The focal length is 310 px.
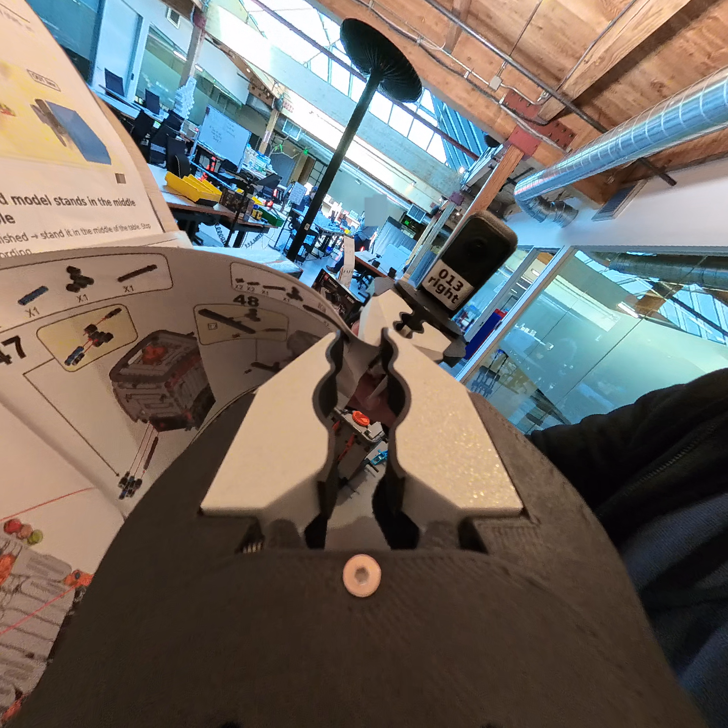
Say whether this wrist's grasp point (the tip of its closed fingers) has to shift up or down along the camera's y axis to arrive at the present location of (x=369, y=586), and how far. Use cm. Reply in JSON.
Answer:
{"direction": "down", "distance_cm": 5.2}

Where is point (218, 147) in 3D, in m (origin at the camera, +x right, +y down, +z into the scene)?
(-2.125, -3.175, 4.475)

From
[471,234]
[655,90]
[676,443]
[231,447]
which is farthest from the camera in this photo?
[655,90]

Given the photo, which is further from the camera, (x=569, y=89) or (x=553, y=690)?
(x=569, y=89)

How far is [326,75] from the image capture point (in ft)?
15.923

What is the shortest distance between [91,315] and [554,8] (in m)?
4.053

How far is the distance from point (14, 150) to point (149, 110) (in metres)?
7.101

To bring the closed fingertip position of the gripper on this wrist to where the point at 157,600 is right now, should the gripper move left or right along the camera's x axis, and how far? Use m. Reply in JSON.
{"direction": "left", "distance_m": 0.034}

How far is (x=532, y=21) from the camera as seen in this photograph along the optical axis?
8.846 ft

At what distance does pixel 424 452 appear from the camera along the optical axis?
0.075 m

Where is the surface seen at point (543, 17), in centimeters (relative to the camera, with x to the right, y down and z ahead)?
(153.1, -295.1, 259.9)

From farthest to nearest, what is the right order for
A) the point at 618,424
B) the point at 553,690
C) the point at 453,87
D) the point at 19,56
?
the point at 453,87
the point at 618,424
the point at 19,56
the point at 553,690

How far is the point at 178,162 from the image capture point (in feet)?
10.018

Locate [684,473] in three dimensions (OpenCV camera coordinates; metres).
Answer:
(0.290, 0.099, 0.277)

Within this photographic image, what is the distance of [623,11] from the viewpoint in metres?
2.173

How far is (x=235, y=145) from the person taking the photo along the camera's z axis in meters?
4.447

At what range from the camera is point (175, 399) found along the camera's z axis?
160 mm

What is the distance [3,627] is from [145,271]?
0.372ft

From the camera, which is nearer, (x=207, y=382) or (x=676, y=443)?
(x=207, y=382)

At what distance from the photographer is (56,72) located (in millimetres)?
161

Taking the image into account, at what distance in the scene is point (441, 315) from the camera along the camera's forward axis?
0.854 feet

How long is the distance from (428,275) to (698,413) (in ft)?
0.988

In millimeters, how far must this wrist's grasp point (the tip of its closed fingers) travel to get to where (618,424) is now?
392

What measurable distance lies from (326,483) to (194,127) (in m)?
6.650

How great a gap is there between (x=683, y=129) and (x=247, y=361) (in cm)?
263.2

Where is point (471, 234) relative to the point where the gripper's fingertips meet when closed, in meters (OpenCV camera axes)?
(0.084, -0.087, 0.089)

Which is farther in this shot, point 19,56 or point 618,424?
point 618,424
